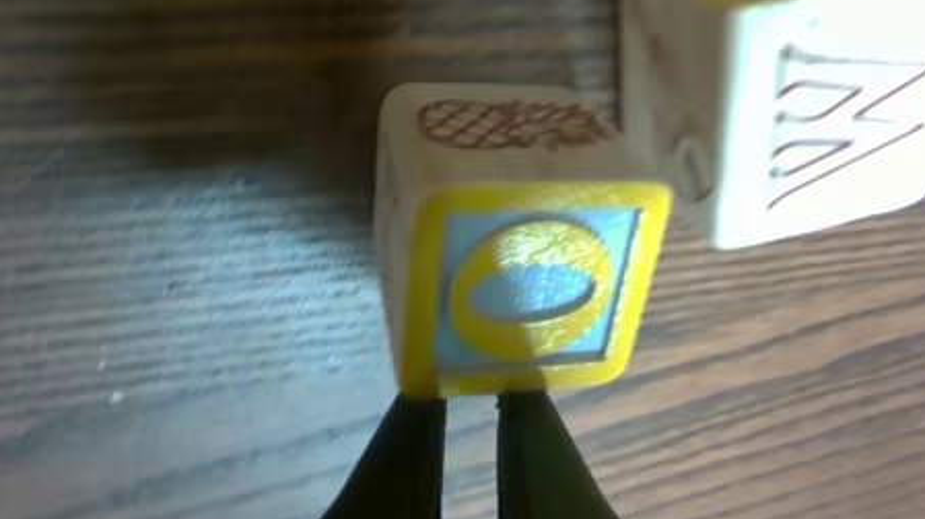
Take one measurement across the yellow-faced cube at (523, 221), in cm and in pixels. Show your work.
Actual size ~ 4.0 cm
Edges: (523, 87), (523, 388)
Apparent size = 388 - 87 = 301 px
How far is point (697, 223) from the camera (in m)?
0.084
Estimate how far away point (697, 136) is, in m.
0.079
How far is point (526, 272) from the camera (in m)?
0.074
